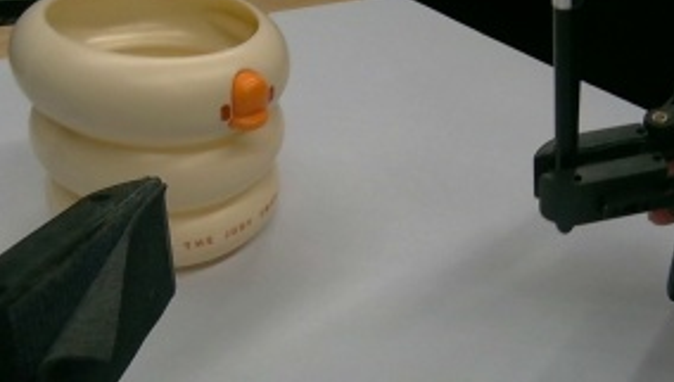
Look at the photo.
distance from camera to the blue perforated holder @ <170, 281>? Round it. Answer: Not in view.
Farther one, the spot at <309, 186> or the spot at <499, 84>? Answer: The spot at <499, 84>.
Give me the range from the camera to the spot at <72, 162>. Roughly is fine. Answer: 196 mm.
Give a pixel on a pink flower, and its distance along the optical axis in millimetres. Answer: Not in frame.
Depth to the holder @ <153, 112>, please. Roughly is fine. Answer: 176 mm.
